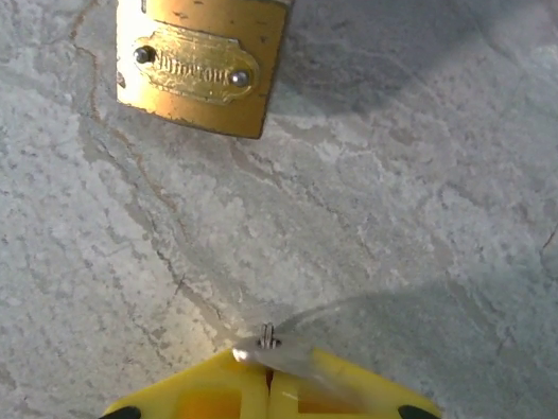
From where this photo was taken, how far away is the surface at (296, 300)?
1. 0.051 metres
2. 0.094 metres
2. 0.094 metres

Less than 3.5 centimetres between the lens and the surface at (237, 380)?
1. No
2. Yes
1. No

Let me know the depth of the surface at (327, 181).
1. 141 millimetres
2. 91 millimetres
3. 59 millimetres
2. 91 millimetres

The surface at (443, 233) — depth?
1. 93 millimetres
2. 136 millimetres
1. 93 millimetres

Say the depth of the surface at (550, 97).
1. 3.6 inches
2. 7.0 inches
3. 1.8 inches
1. 3.6 inches

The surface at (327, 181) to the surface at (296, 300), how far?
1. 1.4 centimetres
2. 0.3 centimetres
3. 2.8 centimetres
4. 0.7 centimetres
3. 2.8 centimetres

